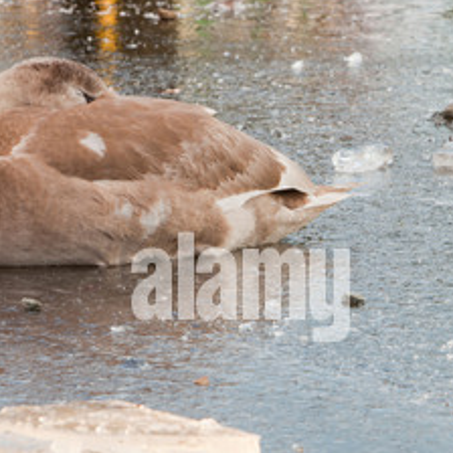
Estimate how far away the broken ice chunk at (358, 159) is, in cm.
679.3
